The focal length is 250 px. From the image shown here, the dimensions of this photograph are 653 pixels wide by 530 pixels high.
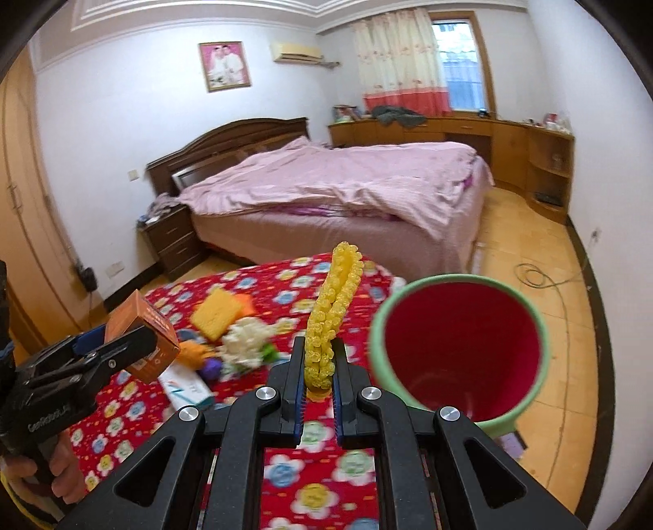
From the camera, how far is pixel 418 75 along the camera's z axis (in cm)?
224.8

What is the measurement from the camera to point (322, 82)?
2.91m

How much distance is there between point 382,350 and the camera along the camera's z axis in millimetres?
273

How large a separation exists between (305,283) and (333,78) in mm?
4049

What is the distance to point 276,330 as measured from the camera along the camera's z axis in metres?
0.37

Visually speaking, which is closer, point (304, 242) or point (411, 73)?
point (304, 242)

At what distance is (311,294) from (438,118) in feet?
9.85

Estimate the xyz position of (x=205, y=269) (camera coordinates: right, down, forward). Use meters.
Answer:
(-0.907, -0.075, 1.848)

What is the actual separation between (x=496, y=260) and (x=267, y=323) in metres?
1.46

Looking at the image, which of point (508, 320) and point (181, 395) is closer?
point (181, 395)

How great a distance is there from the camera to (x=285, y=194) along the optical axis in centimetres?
121.9

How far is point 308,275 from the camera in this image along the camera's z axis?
48.1 cm

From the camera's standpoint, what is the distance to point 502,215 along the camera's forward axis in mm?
1703

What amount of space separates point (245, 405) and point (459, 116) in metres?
3.34

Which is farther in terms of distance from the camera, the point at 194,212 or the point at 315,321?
the point at 194,212

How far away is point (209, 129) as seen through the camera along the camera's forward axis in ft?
6.59

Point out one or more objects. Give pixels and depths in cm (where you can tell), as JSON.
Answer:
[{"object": "white carton", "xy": [188, 388], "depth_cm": 26.4}, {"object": "yellow foam fruit net", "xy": [333, 309]}, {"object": "white crumpled wad", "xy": [244, 345], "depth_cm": 30.3}, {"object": "cable", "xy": [535, 276]}]

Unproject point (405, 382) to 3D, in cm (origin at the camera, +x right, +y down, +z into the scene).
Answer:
(16.2, 20.0, 44.1)
